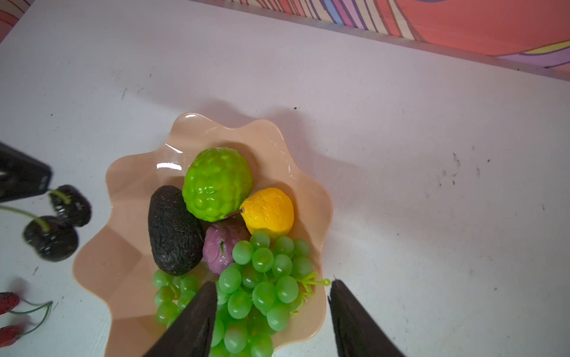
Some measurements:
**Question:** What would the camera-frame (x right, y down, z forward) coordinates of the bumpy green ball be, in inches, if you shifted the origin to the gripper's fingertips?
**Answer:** (-2.0, -1.9, 3.7)

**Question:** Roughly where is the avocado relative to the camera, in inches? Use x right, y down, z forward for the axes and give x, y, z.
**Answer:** (-3.9, 1.9, 7.9)

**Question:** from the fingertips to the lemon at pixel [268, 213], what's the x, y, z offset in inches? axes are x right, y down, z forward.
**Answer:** (-0.2, -0.7, 3.7)

